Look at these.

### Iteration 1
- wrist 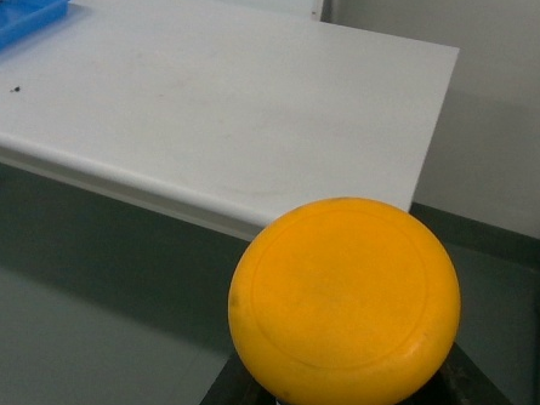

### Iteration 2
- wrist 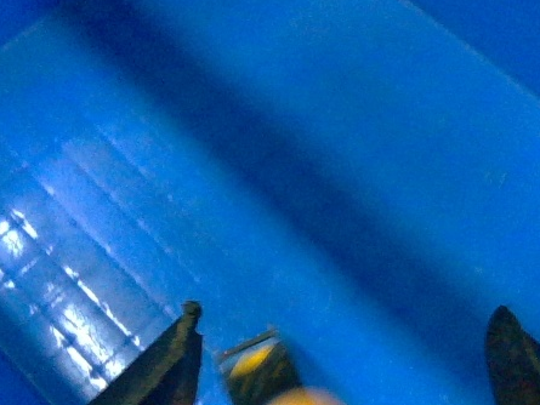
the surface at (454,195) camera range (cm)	25.5
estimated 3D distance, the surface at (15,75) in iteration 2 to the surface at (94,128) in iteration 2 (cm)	5.6
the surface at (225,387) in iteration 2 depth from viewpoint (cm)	21.7
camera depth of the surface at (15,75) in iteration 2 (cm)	28.1
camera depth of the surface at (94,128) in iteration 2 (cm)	27.2
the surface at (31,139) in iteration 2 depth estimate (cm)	26.9
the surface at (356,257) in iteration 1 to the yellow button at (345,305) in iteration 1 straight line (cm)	0.8
